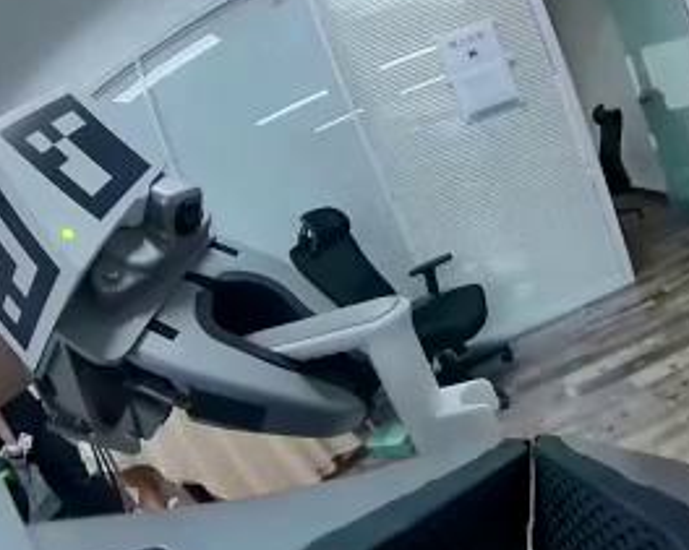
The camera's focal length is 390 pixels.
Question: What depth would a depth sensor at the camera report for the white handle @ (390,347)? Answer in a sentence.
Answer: The camera is 177 millimetres from the white handle @ (390,347).

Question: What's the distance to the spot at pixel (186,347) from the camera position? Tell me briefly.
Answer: About 174 millimetres.

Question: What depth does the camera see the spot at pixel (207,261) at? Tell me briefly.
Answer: 215 millimetres, roughly.

